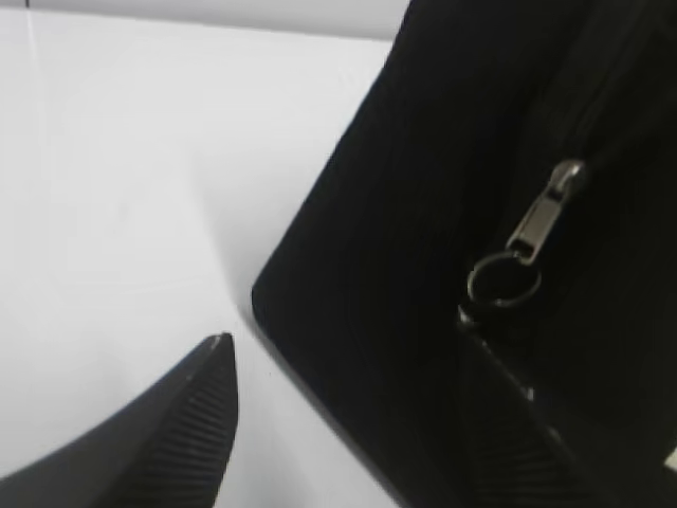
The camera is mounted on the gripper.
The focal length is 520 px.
Lining my fingers up with the zipper at (529, 238) takes a sideways move of 6cm right.
The fingertips would come level with the zipper at (529, 238) after a forward move of 6cm.
To face the zipper at (529, 238) head-on, the arm should shift in its camera frame up.
